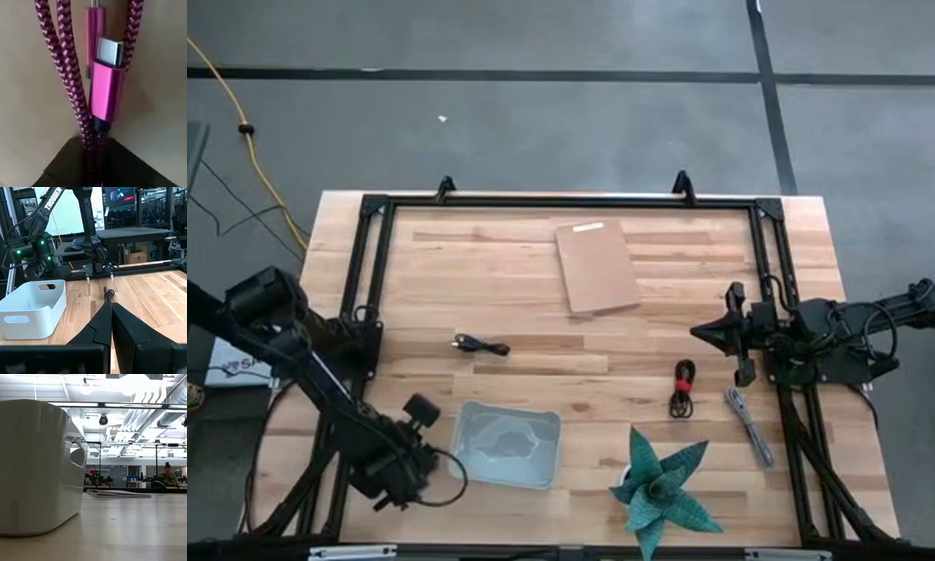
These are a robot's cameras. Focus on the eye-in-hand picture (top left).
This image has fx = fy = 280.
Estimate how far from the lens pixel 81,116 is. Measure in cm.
9.1 cm

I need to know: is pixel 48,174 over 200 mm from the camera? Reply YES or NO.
NO

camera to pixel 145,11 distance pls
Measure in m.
0.096 m

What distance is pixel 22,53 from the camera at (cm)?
9.8 cm

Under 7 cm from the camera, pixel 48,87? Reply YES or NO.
NO

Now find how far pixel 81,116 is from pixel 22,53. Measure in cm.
3.2 cm

